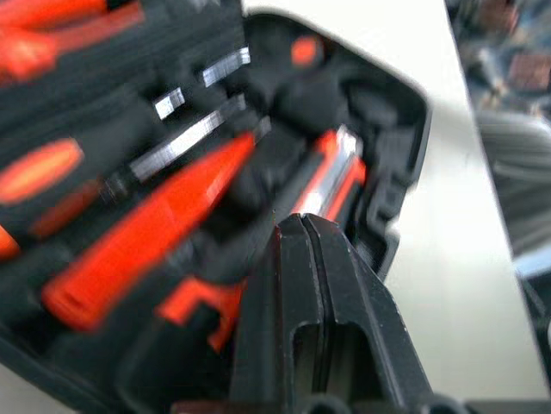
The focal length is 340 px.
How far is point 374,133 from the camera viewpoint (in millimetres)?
198

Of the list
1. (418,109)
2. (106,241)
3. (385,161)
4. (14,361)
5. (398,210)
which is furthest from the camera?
(418,109)

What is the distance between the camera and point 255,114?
16.6 cm

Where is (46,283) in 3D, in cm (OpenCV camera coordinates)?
(-6.5, 2.1, 9.6)

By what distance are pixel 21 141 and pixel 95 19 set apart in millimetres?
99

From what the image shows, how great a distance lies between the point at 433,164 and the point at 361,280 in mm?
190

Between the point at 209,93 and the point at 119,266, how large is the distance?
98 millimetres

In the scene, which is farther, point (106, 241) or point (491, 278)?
point (491, 278)

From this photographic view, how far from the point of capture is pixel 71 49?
0.479ft

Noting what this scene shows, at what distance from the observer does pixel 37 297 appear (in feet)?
0.304

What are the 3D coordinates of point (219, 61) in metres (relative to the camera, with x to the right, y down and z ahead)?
(-0.031, -0.082, 0.189)

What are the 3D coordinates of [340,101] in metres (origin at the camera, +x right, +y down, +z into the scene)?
(0.039, -0.063, 0.198)

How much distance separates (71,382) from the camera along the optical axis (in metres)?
0.083

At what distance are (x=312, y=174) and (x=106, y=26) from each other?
0.130 meters

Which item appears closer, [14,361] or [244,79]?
[14,361]

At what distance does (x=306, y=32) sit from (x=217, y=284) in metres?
0.201

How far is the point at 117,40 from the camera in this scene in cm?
16.0

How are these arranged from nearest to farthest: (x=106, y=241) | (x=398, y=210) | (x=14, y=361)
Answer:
1. (x=14, y=361)
2. (x=106, y=241)
3. (x=398, y=210)

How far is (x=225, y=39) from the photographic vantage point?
200 millimetres

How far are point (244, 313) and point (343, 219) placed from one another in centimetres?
9.1

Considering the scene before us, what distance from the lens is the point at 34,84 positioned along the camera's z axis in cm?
12.6

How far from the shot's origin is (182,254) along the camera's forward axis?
0.112m

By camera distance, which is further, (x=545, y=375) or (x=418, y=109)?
(x=418, y=109)
